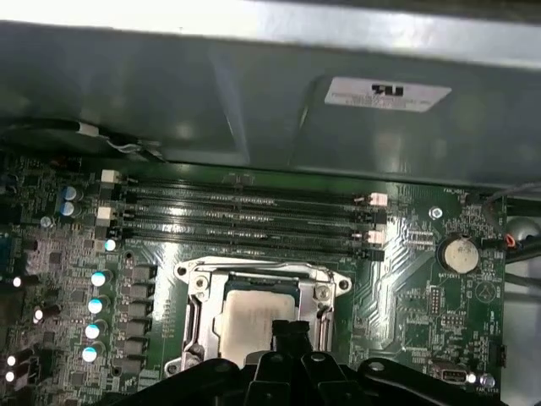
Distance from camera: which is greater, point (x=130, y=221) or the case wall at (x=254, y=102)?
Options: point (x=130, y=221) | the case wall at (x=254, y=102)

point (x=130, y=221)

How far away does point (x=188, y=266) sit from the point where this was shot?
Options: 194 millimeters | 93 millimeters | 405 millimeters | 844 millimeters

194 millimeters

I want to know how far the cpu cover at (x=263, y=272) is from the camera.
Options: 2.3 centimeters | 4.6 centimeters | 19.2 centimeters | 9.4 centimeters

19.2 centimeters

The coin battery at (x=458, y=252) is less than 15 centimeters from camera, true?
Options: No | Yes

No

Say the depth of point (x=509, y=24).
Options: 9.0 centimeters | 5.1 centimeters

5.1 centimeters

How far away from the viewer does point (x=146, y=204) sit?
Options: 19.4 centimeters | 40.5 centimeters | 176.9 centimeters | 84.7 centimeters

19.4 centimeters

